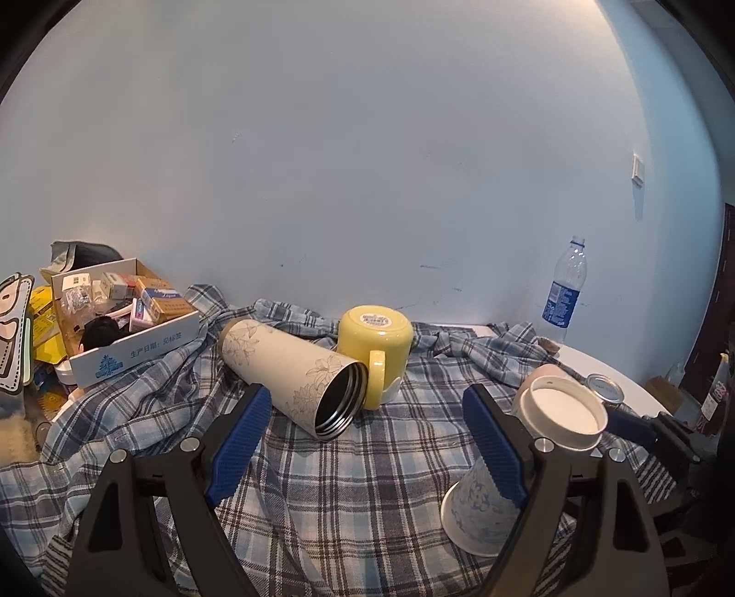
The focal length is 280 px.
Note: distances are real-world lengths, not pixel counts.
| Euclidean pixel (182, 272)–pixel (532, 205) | 68.4 cm |
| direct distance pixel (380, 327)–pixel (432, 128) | 35.5 cm |
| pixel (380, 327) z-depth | 29.2 cm |
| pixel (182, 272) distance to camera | 40.8 cm |
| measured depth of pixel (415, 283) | 50.7 cm |
